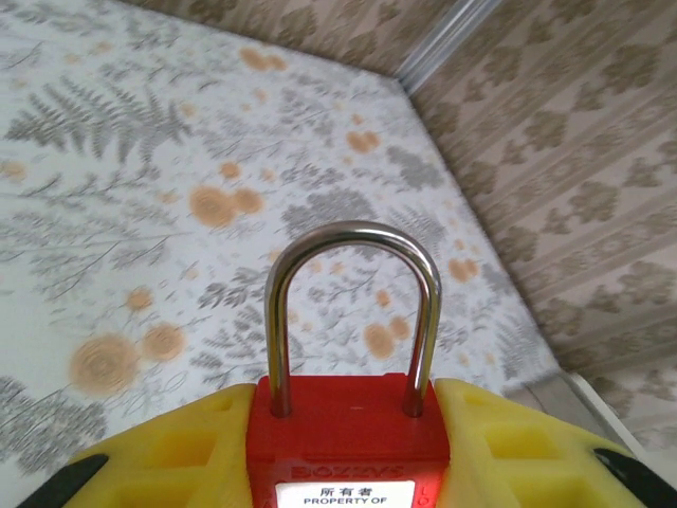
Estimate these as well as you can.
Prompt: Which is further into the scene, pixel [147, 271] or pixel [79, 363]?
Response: Pixel [147, 271].

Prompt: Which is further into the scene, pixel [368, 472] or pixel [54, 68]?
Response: Pixel [54, 68].

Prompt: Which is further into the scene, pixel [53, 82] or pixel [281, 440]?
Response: Pixel [53, 82].

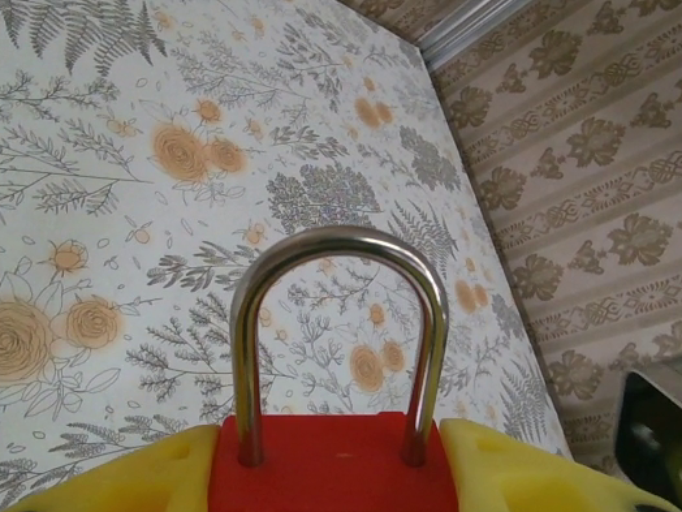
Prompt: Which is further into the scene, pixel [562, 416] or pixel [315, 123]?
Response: Pixel [562, 416].

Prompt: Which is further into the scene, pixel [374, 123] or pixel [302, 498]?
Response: Pixel [374, 123].

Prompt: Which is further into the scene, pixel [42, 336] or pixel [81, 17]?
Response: Pixel [81, 17].

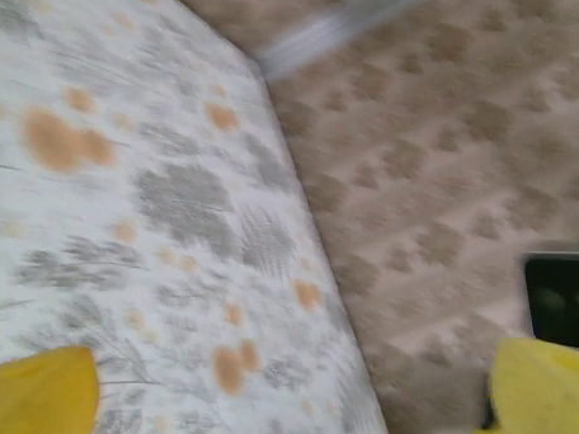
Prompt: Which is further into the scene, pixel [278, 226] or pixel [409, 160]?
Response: Pixel [409, 160].

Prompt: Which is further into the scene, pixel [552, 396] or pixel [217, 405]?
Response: Pixel [217, 405].

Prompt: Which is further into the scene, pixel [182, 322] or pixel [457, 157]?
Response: Pixel [457, 157].

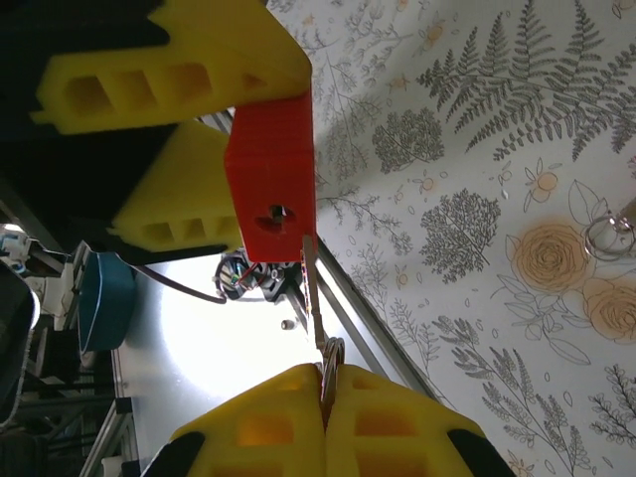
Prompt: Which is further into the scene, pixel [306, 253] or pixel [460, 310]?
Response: Pixel [460, 310].

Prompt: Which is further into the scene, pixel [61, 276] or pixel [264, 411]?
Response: Pixel [61, 276].

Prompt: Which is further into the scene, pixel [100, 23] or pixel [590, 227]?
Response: Pixel [590, 227].

